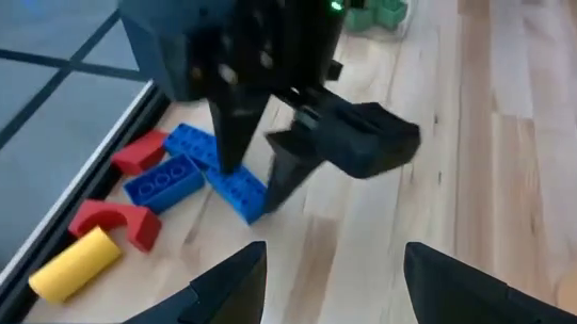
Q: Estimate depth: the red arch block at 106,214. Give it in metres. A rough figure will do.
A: Roughly 0.29 metres from the viewpoint.
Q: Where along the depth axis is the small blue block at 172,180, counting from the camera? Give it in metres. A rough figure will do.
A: Estimated at 0.32 metres.
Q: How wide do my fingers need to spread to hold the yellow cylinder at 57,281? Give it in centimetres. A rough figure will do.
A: Looks like 3 centimetres.
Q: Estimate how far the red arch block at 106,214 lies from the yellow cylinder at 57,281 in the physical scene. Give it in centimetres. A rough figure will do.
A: They're about 6 centimetres apart.
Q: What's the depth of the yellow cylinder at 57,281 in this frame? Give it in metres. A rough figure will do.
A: The yellow cylinder at 57,281 sits about 0.26 metres away.
